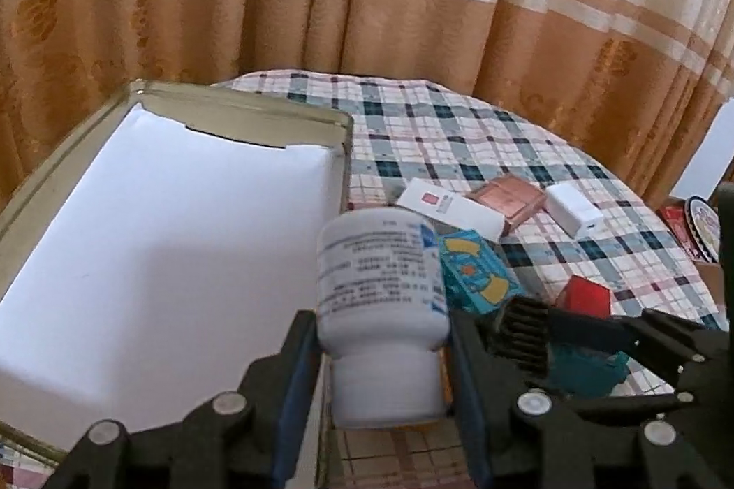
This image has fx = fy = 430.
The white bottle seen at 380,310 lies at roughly 98 mm from the camera.
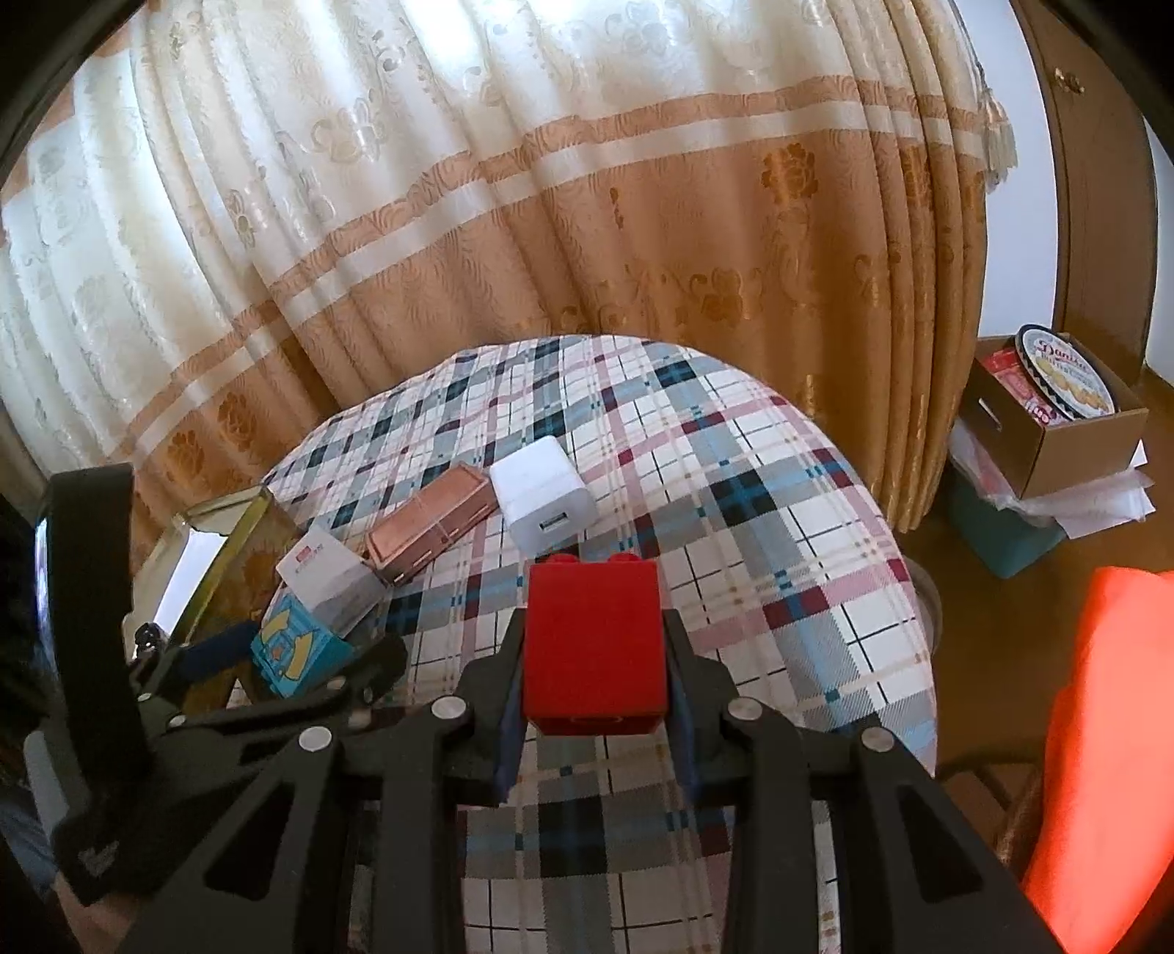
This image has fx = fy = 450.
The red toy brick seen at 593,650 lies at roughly 96 mm from the camera.
